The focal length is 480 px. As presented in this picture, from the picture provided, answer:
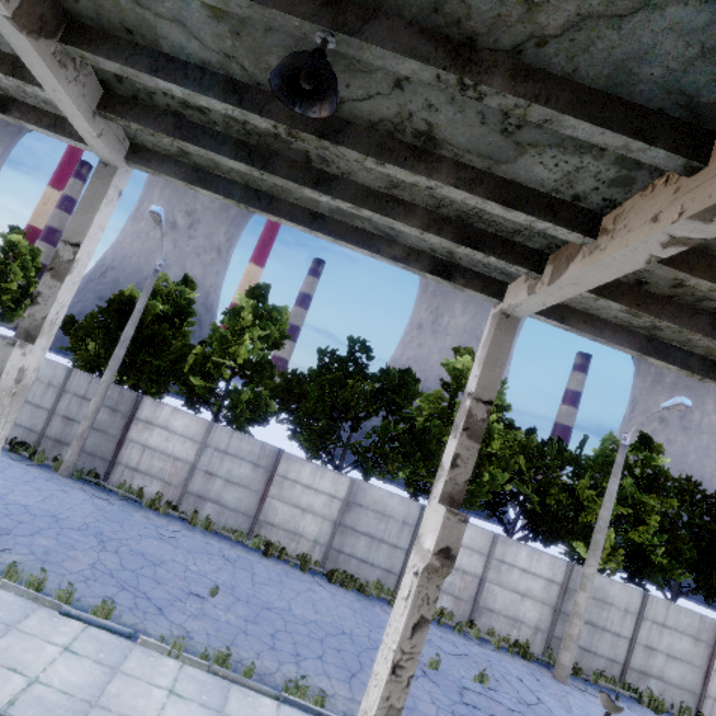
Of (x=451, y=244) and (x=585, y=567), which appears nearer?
(x=451, y=244)

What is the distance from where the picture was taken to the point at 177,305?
109ft

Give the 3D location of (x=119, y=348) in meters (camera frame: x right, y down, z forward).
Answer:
(-9.28, -0.36, 17.80)

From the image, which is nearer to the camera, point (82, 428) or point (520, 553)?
point (82, 428)

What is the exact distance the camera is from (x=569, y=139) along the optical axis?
4181 mm

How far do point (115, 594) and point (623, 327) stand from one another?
11.5m

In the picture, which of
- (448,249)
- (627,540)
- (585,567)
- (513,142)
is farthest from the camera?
(627,540)

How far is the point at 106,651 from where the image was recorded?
8.64 m

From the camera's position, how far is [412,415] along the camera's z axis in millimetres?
23521

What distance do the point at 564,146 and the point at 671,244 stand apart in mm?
1174

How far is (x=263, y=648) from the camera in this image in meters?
11.2

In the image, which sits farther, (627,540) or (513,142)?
(627,540)

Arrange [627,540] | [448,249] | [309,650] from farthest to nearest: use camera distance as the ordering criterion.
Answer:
1. [627,540]
2. [309,650]
3. [448,249]

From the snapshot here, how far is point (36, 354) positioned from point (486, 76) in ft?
20.5

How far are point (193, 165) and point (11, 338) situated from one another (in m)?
3.33

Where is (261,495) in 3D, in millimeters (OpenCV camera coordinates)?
(-3897, 5376, 18926)

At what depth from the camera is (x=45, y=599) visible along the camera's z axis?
30.0 ft

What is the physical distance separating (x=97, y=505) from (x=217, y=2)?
53.7 feet

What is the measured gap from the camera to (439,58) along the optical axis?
11.6ft

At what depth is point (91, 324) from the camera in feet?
70.2

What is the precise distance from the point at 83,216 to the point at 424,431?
55.3ft

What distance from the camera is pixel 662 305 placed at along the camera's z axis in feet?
19.8

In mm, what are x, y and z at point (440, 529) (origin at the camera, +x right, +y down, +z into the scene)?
(961, 2068, 6069)
